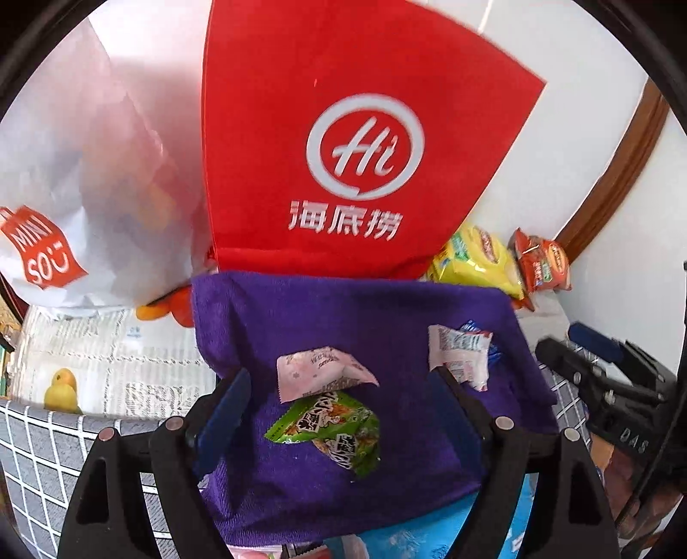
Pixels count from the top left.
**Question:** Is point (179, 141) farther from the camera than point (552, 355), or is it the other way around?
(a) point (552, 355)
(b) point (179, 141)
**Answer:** b

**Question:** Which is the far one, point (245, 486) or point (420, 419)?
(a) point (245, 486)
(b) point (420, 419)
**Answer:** b

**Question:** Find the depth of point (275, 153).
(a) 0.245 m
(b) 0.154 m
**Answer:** b

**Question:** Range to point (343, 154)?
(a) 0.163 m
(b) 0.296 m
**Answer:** a

